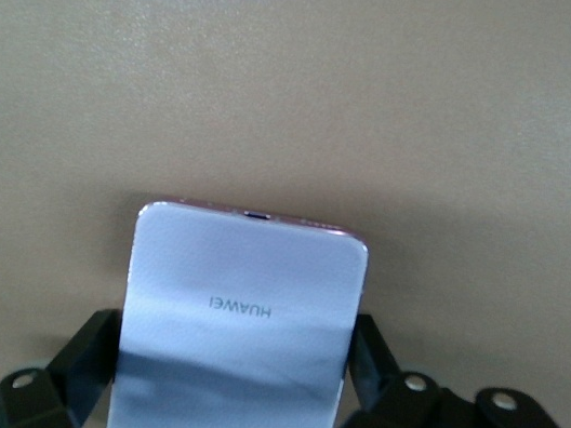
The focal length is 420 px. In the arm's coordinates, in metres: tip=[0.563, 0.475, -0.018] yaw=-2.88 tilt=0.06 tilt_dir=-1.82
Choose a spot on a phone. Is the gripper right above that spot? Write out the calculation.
Phone: pixel (243, 298)
Going straight down, the gripper lands at: (236, 325)
Gap right in the image: about 0.003 m
Gap up in the image: about 0.023 m
Image right, in the arm's axes = (cos(yaw), sin(yaw)) = (cos(-2.88), sin(-2.88)) = (-0.966, -0.259)
Image up, in the arm's axes = (-sin(yaw), cos(yaw)) = (0.259, -0.966)
Move = gap right * image right + gap up * image up = 0.003 * (-0.966, -0.259) + 0.023 * (0.259, -0.966) = (0.003, -0.023) m
New position = tip + move = (0.563, 0.475) + (0.003, -0.023) = (0.566, 0.452) m
Distance to move = sqrt(0.003^2 + (-0.023)^2) = 0.023 m
Lined up (within 0.02 m)? 0.023 >= 0.02, so no
